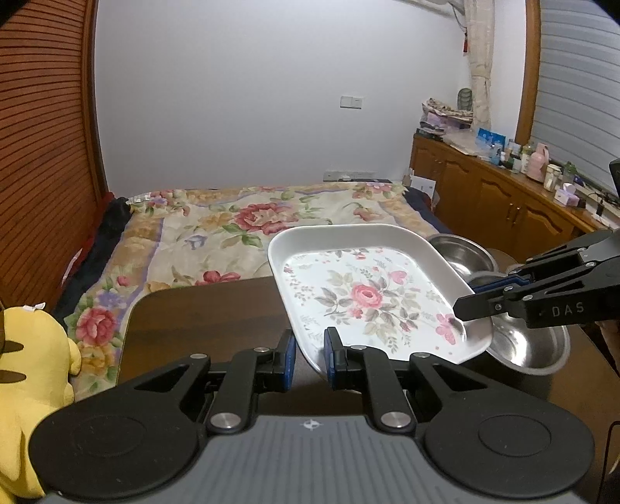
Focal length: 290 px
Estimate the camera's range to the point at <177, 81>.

The depth is 148.6 centimeters.

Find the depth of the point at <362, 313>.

Around 19.6 centimeters.

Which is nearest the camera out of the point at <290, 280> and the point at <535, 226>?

the point at <290, 280>

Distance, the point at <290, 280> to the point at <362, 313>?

5.6 centimeters or so.

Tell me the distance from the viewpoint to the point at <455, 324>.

It's 20.4 centimeters away.

